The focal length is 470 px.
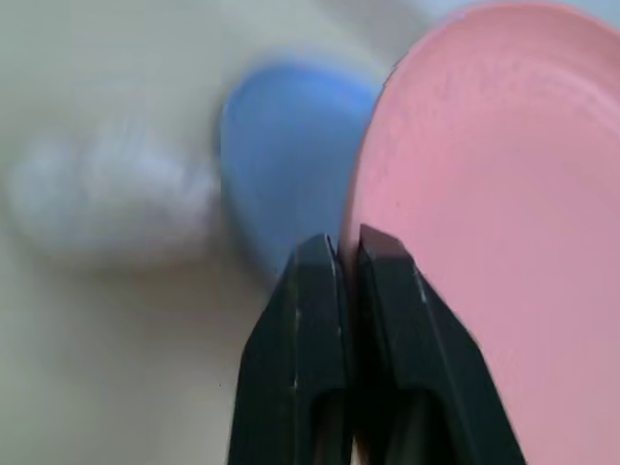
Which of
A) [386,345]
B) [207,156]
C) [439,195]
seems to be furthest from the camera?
[207,156]

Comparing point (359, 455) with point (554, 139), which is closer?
point (359, 455)

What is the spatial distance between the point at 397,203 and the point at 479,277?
3.3cm

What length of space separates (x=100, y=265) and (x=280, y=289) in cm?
13.1

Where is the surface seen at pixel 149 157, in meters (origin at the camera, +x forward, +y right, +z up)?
(0.185, -0.065, 0.030)

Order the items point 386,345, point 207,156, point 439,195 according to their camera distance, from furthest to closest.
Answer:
point 207,156 > point 439,195 > point 386,345

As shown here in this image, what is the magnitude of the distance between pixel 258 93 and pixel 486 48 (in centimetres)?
14.8

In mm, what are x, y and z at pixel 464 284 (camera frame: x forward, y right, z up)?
(129, 42, -14)

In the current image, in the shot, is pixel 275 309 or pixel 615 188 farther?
pixel 615 188

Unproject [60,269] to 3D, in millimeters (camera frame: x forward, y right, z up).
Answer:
(169, -93, -14)

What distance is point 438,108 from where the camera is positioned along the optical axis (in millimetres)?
140

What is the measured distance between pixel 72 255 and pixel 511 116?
0.168 meters

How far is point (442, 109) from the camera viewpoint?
14.1cm

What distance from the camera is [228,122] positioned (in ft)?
0.776

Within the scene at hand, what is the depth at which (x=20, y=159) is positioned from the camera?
178mm

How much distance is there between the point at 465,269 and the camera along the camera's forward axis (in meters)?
0.131

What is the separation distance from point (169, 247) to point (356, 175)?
126mm

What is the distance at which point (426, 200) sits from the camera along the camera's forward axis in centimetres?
13.2

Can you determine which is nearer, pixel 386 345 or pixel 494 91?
pixel 386 345

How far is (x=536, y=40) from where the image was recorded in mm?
162

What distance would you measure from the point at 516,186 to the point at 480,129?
22mm

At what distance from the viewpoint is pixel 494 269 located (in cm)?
13.7

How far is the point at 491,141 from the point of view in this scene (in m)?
0.155
